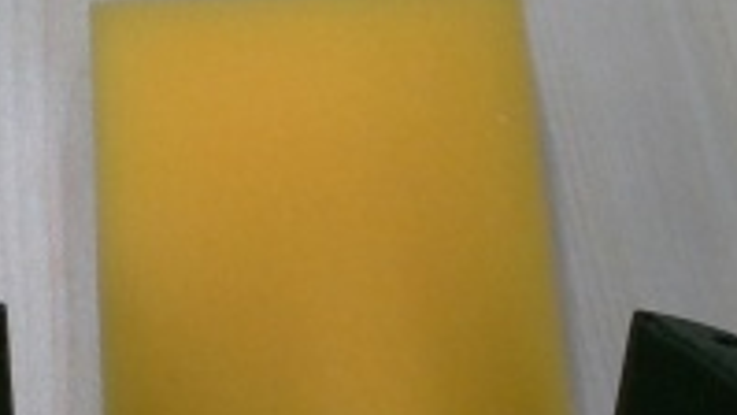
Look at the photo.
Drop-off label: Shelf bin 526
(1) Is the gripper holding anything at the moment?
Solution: No, the gripper's fingers are apart and don't appear to be holding anything.
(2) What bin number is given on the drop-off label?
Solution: Bin 526
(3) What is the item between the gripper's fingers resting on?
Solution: The yellow block is resting on a pale, wood-like surface.
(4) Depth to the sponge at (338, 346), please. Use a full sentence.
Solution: The distance from the camera to the sponge at (338, 346) is 12.2 centimetres.
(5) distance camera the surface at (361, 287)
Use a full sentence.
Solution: Along the camera's viewing axis, the surface at (361, 287) is 12.5 centimetres out.
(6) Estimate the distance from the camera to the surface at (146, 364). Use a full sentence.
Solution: The camera is separated from the surface at (146, 364) by 11.9 centimetres.
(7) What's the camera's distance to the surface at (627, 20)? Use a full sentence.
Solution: The distance from the camera to the surface at (627, 20) is 17.7 centimetres.
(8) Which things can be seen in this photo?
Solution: A yellow sponge-like block, a pale surface and dark gripper fingers
